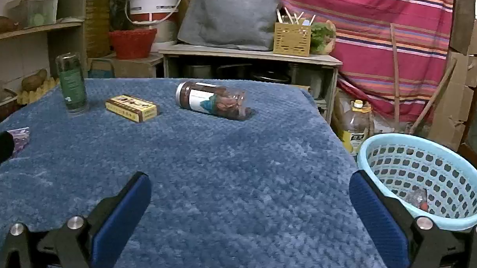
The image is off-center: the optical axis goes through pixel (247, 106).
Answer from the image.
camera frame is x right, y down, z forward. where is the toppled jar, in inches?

(-2.9, -0.1, 17.7)

